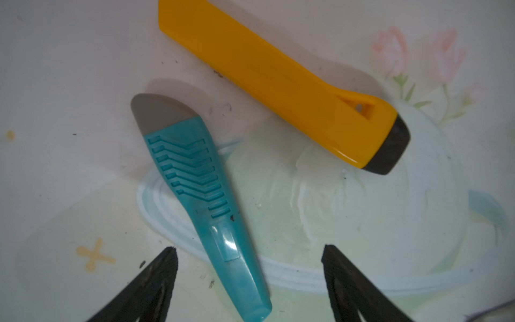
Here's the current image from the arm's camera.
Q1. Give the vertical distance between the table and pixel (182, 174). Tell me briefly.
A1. Its height is 1.5 cm.

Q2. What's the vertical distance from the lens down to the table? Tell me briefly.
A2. The camera is at 11.3 cm.

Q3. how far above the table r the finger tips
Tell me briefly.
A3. I'd estimate 2.9 cm.

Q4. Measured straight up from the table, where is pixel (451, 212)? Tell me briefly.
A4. It's 0.0 cm up.

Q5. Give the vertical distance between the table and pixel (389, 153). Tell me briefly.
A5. Its height is 1.9 cm.

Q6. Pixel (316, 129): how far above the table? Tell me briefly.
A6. Its height is 1.6 cm.

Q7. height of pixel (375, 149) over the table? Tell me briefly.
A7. Its height is 2.0 cm.

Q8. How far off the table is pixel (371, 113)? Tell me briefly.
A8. It's 1.7 cm up.

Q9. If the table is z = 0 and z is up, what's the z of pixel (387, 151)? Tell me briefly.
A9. It's 1.9 cm up.

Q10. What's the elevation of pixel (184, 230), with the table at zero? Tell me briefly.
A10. Its height is 0.0 cm.

